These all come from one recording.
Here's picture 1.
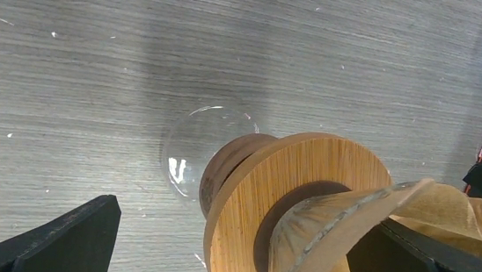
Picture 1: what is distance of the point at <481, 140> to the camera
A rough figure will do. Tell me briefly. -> Around 42 centimeters.
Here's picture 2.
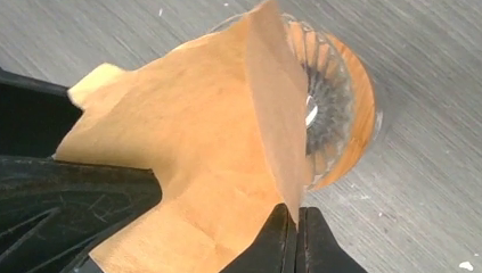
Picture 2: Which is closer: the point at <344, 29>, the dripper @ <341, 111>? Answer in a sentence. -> That would be the dripper @ <341, 111>.
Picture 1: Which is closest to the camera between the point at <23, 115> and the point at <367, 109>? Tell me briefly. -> The point at <23, 115>, by the look of it.
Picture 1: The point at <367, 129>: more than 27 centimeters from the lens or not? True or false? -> True.
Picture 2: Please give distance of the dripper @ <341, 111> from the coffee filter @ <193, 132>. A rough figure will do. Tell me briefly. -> roughly 14 centimeters
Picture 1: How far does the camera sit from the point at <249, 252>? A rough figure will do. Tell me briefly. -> 17 centimeters, roughly.
